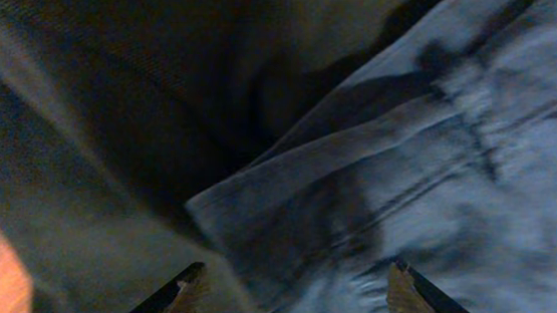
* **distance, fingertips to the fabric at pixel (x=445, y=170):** 2.4 in
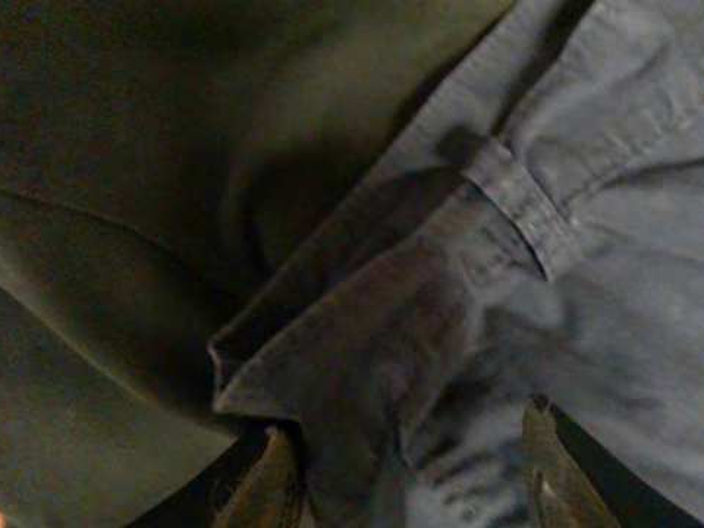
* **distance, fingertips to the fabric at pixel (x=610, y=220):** 2.8 in
